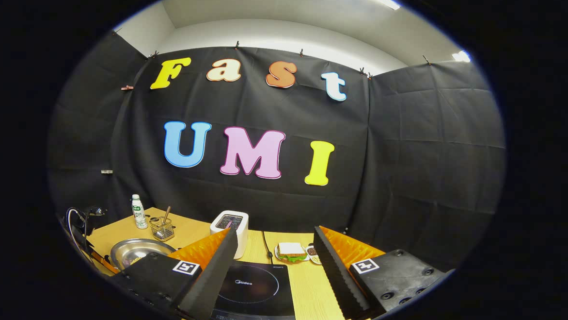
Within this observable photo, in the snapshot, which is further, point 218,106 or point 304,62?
point 304,62

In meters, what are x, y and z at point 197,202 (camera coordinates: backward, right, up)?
(-0.844, -0.544, -0.306)

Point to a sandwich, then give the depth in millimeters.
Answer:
[291, 250], 529 millimeters

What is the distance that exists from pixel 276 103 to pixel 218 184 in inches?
27.64

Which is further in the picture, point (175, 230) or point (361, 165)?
point (361, 165)

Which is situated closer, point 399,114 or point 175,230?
point 175,230

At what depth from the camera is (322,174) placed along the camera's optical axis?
98.5 cm

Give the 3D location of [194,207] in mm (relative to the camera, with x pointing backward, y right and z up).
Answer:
(-837, -569, -349)

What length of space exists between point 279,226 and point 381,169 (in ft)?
2.693

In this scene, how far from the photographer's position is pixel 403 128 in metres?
0.827

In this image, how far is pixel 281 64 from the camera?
39.97 inches

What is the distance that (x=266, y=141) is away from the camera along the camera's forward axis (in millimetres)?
947

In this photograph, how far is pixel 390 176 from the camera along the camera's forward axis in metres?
0.863

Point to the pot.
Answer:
(141, 250)

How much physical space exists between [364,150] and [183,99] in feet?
4.406

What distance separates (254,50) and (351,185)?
1410mm

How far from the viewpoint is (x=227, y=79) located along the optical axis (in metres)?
0.894

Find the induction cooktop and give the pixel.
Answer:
(255, 290)

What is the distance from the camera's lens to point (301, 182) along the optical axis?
0.963 m

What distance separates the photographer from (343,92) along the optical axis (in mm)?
1081
